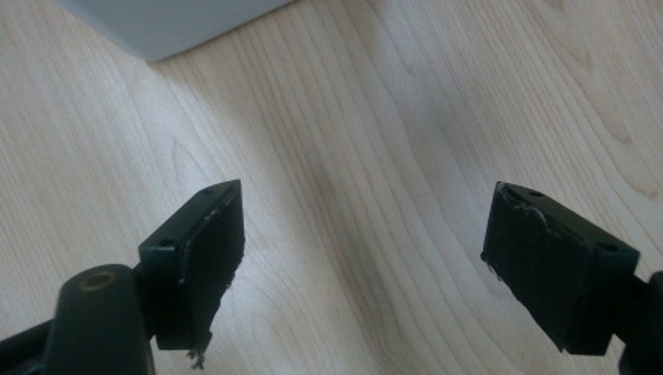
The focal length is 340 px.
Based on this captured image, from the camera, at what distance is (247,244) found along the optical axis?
0.573 ft

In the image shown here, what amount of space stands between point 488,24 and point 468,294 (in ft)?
0.48

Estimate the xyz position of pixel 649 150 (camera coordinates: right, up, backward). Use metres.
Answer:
(0.178, 0.020, -0.188)

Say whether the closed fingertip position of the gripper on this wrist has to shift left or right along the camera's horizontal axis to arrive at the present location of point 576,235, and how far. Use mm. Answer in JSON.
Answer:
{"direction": "right", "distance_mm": 41}

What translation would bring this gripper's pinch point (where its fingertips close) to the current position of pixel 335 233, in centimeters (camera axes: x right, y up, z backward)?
(-0.7, -1.8, -6.5)

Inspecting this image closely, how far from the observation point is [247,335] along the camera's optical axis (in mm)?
173

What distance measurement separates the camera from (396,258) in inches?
7.04

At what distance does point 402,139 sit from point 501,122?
0.06 meters

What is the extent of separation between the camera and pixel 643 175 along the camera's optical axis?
188mm

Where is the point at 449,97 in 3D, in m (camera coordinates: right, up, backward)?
(0.064, 0.048, -0.183)

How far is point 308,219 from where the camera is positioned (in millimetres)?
177

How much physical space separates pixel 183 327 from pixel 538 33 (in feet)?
0.72

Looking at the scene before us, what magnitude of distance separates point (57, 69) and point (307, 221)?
5.88 inches

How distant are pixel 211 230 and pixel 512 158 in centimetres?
16.7

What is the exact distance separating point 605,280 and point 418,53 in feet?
0.49

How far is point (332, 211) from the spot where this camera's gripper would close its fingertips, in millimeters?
66

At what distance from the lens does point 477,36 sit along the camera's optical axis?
0.18 m

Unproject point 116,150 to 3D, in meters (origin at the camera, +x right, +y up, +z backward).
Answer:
(-0.109, 0.019, -0.172)

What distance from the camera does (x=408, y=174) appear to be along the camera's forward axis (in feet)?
0.59

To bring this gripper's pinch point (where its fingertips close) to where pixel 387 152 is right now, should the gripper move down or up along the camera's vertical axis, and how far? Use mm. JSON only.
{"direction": "up", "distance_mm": 25}

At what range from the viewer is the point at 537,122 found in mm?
185

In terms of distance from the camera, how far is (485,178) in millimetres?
183
